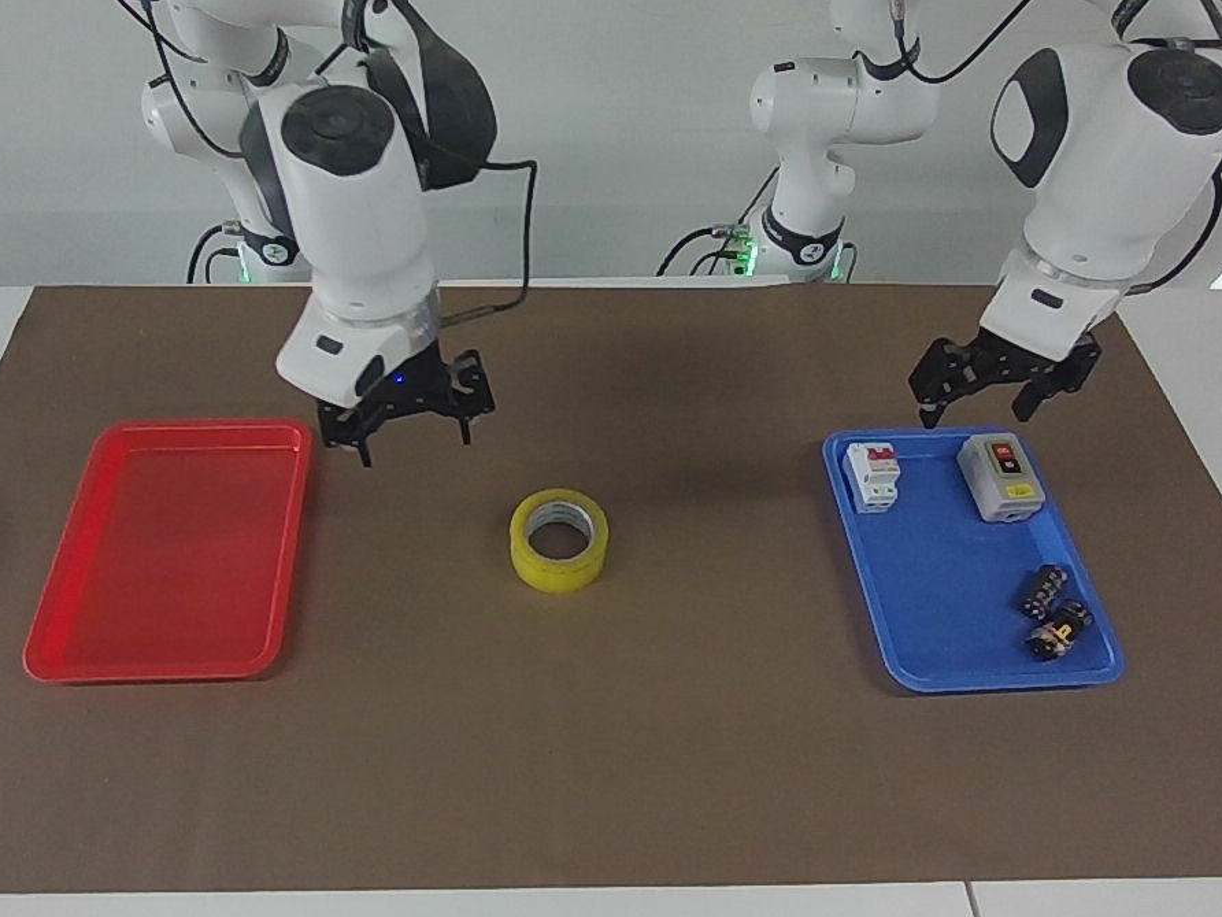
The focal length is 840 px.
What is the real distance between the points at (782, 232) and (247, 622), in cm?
95.3
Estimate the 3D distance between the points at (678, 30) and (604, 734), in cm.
131.2
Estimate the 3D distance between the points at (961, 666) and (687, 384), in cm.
47.4
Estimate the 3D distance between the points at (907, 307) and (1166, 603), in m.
0.503
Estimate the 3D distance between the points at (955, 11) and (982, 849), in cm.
147.0
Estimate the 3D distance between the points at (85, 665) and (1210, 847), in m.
1.145
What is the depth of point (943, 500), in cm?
103.1
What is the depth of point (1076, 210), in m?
0.595
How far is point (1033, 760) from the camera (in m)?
0.858
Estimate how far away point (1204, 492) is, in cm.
105.8
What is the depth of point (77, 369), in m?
1.136
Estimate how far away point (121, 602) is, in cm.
93.7
